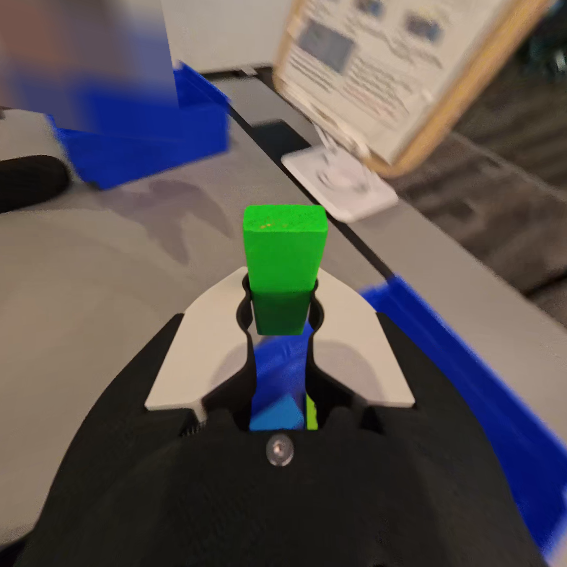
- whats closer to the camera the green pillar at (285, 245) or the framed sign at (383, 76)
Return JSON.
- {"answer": "green pillar"}
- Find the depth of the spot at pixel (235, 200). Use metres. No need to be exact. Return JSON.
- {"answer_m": 0.46}
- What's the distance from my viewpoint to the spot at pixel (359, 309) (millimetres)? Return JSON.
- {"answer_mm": 97}
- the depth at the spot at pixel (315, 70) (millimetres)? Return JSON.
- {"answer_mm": 366}
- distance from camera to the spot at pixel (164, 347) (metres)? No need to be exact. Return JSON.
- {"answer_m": 0.08}
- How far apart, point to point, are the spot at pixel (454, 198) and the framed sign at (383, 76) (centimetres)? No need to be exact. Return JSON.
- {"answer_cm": 184}
